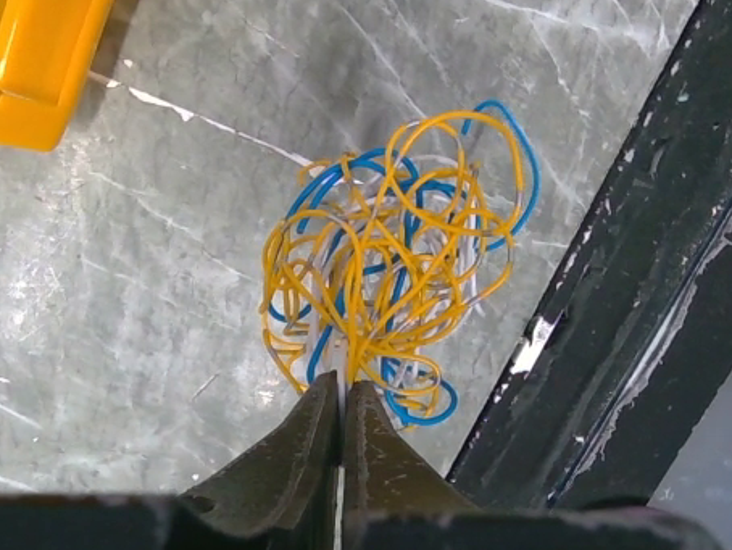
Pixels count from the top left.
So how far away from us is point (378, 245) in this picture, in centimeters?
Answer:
As far as I can tell, point (378, 245) is 17.5 cm from the camera.
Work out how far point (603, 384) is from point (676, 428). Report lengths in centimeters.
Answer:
Measured in 3D, the distance from point (603, 384) to point (676, 428) is 5.6 cm.
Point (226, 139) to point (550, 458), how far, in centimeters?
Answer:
The direct distance between point (226, 139) and point (550, 458) works out to 22.1 cm.
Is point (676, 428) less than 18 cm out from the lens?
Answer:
No.
